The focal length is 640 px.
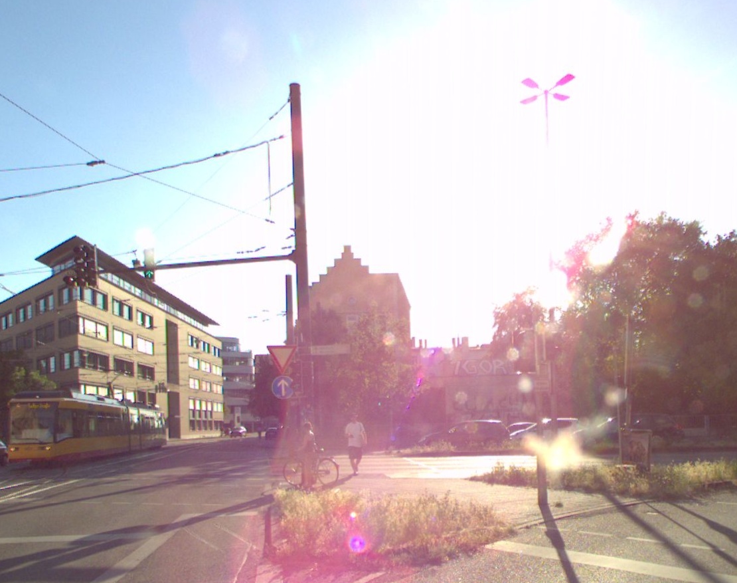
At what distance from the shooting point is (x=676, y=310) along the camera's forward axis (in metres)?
50.6

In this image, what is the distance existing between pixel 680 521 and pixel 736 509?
1681 millimetres

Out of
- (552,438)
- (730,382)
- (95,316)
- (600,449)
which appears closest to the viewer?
(600,449)

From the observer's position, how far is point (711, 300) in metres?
49.0

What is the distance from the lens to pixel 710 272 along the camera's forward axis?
169ft

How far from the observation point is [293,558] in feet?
22.9

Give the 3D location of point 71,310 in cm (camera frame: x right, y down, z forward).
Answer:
(-3114, 235, 7024)

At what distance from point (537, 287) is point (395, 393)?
31195mm

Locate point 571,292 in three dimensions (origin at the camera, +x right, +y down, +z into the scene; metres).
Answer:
(20.80, 0.32, 66.05)

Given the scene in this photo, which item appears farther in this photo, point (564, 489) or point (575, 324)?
point (575, 324)

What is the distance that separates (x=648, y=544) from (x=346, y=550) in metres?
3.64

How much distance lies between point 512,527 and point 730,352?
36258 mm

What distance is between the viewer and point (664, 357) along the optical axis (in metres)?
50.6

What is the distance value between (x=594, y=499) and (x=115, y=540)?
26.4ft

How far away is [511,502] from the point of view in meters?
11.1

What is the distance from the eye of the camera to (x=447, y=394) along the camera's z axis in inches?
2031

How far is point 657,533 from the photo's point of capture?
7.88m

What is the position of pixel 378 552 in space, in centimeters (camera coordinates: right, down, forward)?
(11, 289, 688)

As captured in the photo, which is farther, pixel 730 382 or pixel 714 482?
pixel 730 382

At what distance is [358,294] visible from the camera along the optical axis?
8100cm

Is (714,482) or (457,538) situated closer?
(457,538)

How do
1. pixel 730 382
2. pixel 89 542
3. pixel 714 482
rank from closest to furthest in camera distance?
pixel 89 542 → pixel 714 482 → pixel 730 382

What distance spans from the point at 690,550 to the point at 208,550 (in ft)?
19.0
